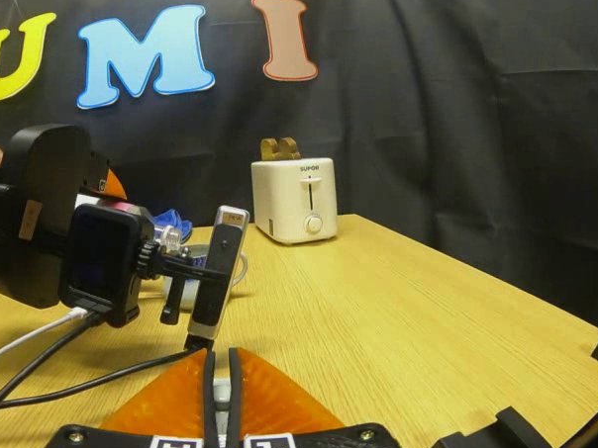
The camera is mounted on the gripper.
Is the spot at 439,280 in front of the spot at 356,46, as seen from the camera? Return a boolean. True
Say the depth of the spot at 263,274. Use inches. 17.2
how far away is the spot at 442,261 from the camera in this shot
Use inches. 17.6
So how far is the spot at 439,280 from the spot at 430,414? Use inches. 9.6
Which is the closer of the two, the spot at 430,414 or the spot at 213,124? spot at 430,414
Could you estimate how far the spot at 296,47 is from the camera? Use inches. 28.5
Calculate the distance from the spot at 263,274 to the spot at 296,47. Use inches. 26.6
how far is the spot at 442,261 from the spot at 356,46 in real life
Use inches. 27.2
